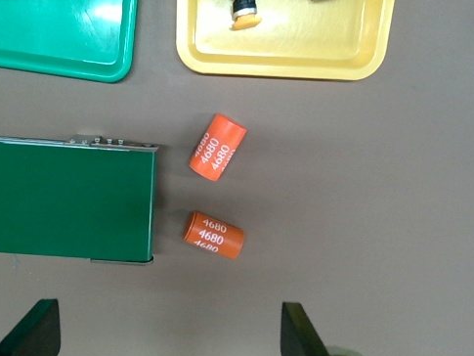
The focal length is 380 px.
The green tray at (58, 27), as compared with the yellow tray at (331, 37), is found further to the left in the image.
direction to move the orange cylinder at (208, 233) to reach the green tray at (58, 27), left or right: left
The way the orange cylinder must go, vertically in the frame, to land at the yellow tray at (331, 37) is up.
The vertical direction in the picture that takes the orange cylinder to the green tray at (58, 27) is up.
